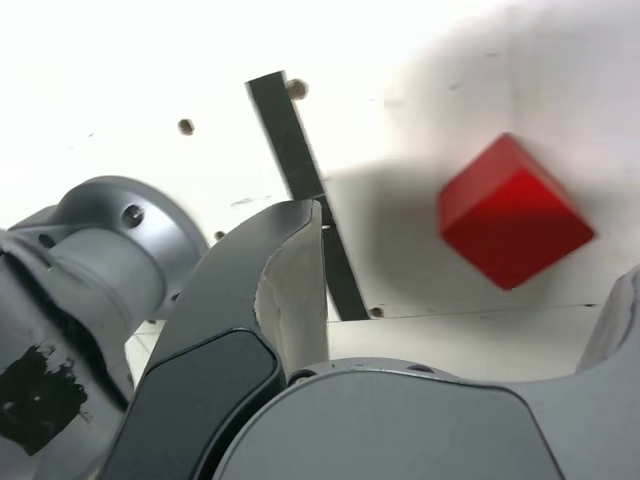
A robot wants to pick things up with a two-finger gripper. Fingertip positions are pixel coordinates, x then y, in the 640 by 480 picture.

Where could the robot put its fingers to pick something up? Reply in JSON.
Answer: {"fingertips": [[400, 182], [614, 211]]}

